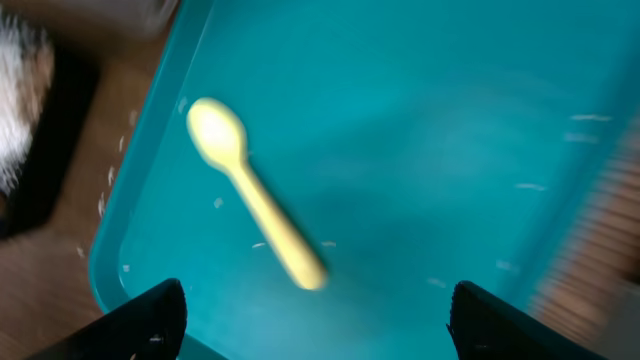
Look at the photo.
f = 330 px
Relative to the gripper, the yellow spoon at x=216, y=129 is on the left.
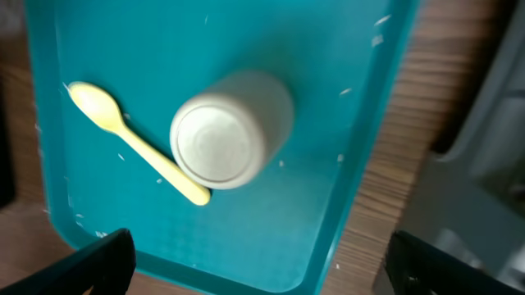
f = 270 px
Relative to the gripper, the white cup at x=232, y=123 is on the left.
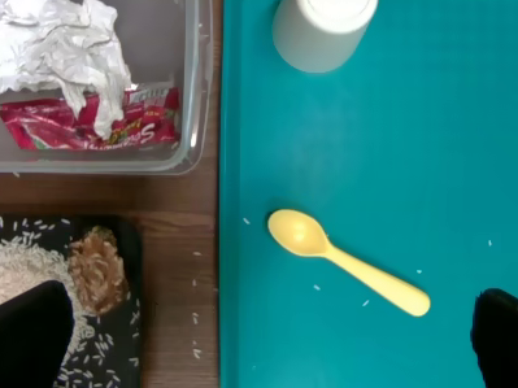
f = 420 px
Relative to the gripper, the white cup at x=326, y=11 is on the right.
